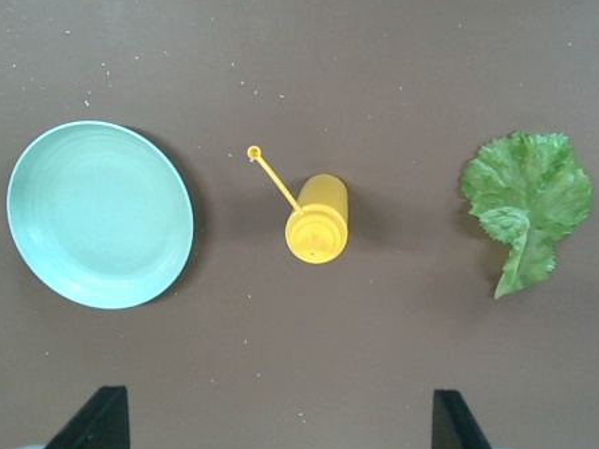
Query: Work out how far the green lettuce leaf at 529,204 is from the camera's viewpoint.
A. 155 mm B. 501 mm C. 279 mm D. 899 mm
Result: B
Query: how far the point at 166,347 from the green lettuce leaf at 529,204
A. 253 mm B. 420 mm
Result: B
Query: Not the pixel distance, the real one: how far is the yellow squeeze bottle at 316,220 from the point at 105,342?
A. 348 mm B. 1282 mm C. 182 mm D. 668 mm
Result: A
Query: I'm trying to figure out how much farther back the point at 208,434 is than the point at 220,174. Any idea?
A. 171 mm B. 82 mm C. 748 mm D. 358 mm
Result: B
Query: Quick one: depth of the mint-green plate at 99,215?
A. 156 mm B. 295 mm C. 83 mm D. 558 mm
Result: D
